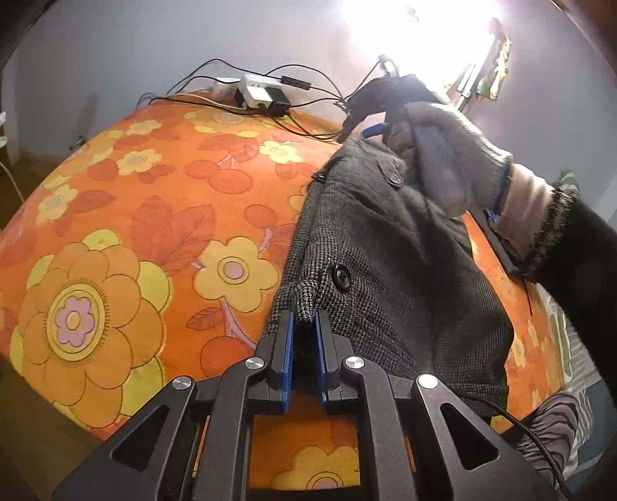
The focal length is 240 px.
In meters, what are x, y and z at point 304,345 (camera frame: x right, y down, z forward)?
(0.000, 0.047, 0.116)

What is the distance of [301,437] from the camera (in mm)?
116

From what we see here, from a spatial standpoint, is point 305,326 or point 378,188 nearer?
point 305,326

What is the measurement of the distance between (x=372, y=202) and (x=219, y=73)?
1.660 feet

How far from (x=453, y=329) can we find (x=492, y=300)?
5.8cm

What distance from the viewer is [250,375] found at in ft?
0.231

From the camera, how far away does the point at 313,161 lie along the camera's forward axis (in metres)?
0.343

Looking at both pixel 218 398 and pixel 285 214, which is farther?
pixel 285 214

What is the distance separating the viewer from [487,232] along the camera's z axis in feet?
1.517

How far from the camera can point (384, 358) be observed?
136mm

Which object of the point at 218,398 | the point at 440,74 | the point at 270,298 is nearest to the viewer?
the point at 218,398

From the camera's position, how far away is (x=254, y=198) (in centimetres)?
24.4

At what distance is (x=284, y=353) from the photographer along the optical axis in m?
0.083

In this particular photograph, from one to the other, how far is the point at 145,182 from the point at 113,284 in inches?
5.18

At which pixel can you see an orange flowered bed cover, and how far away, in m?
[154,216], 0.187 m

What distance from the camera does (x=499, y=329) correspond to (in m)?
0.158

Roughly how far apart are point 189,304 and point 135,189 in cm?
15.2

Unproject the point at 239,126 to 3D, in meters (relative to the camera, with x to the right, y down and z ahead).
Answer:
(-0.114, -0.226, 0.359)
